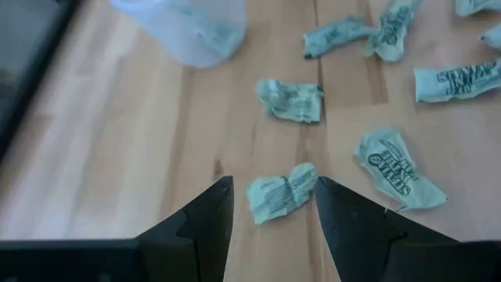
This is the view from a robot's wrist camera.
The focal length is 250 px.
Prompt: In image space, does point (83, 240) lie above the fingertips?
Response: no

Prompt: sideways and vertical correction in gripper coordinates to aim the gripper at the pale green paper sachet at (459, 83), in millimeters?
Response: 119 mm to the right / 37 mm up

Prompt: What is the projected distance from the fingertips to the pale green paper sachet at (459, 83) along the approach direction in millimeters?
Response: 64 mm

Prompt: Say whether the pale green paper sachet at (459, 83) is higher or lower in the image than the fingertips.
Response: higher

